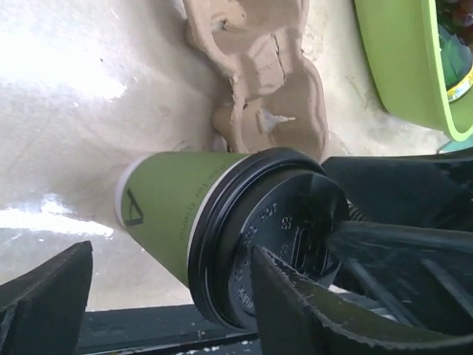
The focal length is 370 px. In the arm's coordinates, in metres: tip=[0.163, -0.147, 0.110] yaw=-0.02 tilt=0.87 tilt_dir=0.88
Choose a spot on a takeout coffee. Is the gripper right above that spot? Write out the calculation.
Takeout coffee: at (170, 212)
Going straight down, the gripper lands at: (76, 204)
Error right in the picture ≈ 0.021 m
Error up in the picture ≈ 0.007 m, after correcting for the viewing angle (in raw pixels, the point is below the landing spot)
Picture right, in the arm's axes = (cos(yaw), sin(yaw)) = (cos(-0.02), sin(-0.02)) = (1.000, -0.020)
Picture up, in the arm's axes = (-sin(yaw), cos(yaw)) = (0.020, 1.000)
Move = error right × picture right + error up × picture up = 0.021 × (1.000, -0.020) + 0.007 × (0.020, 1.000) = (0.021, 0.007) m
Goal = tip + move = (0.163, -0.147) + (0.021, 0.007) = (0.184, -0.140) m
Distance to move = √(0.021² + 0.007²) = 0.022 m
Lined up (within 0.02 m)? 0.022 ≥ 0.02, so no
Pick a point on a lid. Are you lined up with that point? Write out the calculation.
Lid: at (280, 237)
Going straight down, the gripper lands at: (76, 204)
Error right in the picture ≈ 0.051 m
Error up in the picture ≈ 0.000 m
Picture right, in the arm's axes = (cos(yaw), sin(yaw)) = (cos(-0.02), sin(-0.02)) = (1.000, -0.020)
Picture up, in the arm's axes = (-sin(yaw), cos(yaw)) = (0.020, 1.000)
Move = error right × picture right + error up × picture up = 0.051 × (1.000, -0.020) + 0.000 × (0.020, 1.000) = (0.051, -0.001) m
Goal = tip + move = (0.163, -0.147) + (0.051, -0.001) = (0.214, -0.148) m
Distance to move = √(0.051² + (-0.001)²) = 0.051 m
Lined up (within 0.02 m)? 0.051 ≥ 0.02, so no
